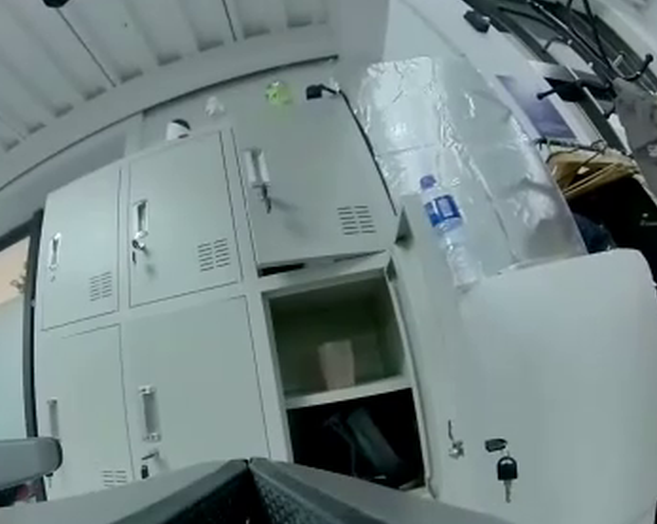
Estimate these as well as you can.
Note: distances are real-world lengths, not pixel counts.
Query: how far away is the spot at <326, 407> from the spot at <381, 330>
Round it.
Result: 36 centimeters
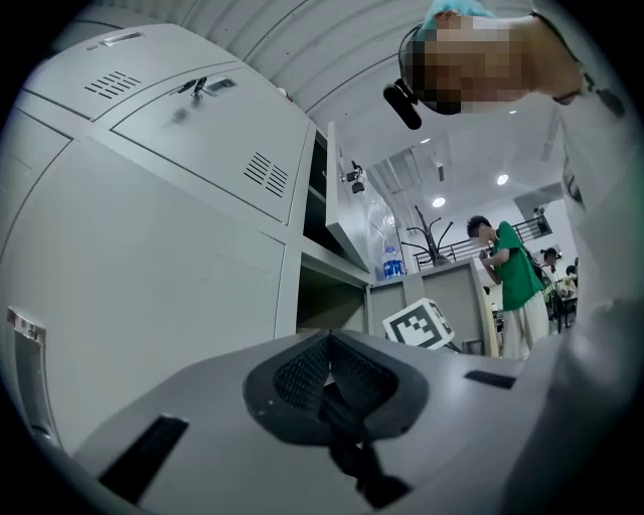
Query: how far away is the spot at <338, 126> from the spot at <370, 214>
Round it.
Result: 123 centimeters
